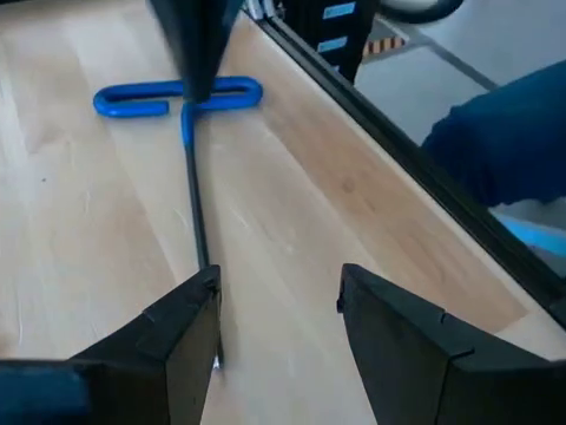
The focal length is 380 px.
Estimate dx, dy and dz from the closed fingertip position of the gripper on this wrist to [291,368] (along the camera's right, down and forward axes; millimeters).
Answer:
(2, 41, 40)

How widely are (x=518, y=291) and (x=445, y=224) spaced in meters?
0.043

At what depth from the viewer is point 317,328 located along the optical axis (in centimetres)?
16.1

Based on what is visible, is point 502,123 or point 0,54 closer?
point 0,54

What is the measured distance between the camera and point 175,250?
6.91 inches

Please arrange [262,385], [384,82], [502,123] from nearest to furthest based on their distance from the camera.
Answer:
[262,385] → [502,123] → [384,82]

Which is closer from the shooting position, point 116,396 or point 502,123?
point 116,396

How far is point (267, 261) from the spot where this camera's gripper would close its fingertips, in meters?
0.068

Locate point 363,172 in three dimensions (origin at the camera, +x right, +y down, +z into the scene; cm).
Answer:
(4.5, -2.2, 21.9)

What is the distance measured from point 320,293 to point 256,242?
38 mm

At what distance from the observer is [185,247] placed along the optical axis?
0.581ft

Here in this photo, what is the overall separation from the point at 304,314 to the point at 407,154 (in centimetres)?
12.1

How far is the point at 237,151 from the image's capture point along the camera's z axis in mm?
219

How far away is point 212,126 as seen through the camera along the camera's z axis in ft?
0.755

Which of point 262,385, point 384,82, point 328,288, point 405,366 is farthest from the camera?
point 384,82

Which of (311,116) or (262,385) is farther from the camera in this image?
(311,116)

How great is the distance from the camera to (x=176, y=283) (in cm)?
16.6

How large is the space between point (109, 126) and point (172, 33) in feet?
0.245

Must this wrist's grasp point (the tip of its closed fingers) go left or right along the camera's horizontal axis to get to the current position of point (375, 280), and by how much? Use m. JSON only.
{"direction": "right", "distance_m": 0.021}

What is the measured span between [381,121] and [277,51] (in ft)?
0.328

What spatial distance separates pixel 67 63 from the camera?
25.5 cm

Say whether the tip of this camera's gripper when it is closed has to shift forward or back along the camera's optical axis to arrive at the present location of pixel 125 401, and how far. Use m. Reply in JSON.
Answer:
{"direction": "back", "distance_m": 0.069}

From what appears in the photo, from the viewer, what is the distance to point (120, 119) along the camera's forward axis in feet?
0.741

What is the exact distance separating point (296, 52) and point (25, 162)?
0.653 ft

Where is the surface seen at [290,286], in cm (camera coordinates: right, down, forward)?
(0.3, 3.3, 17.1)

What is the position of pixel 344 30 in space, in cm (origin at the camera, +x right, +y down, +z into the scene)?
(7.7, -23.1, 49.2)

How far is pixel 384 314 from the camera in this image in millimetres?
81
